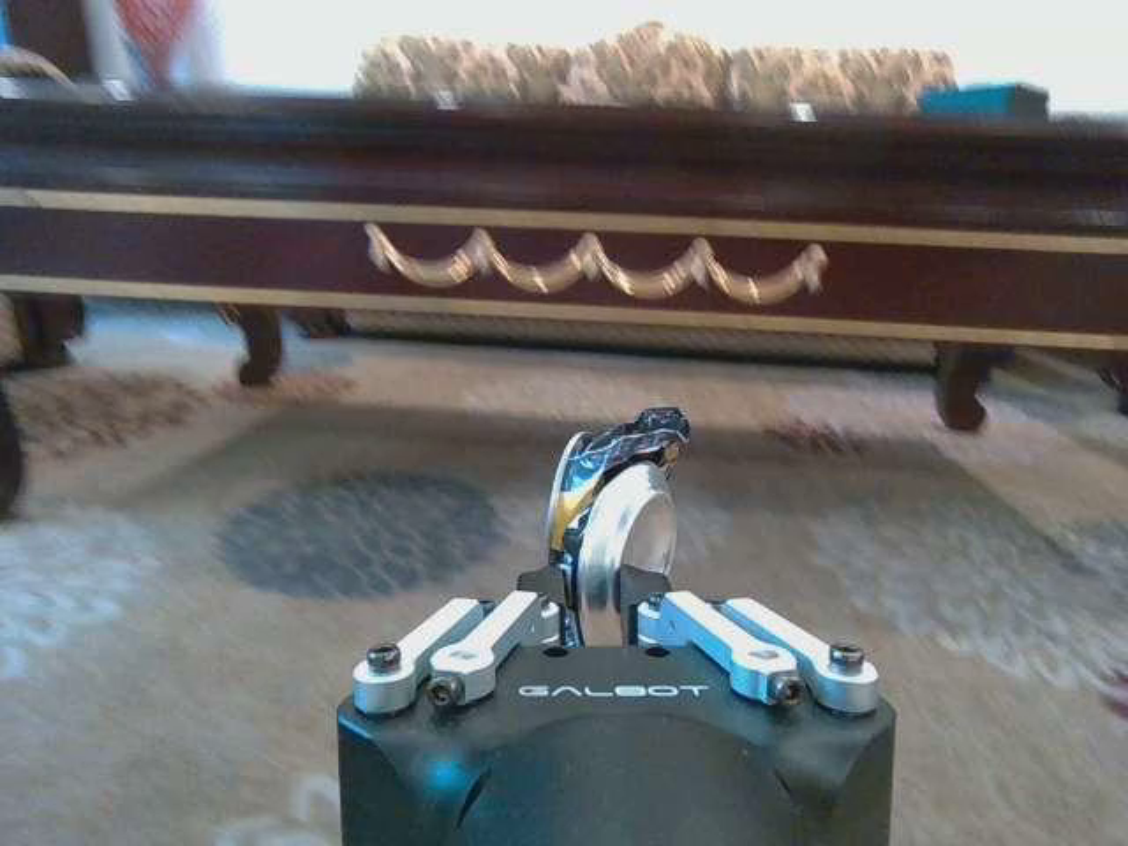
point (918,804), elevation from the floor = 0.0 centimeters
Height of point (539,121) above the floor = 49.5 centimeters
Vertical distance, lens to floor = 43.0 centimeters
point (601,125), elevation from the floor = 49.4 centimeters
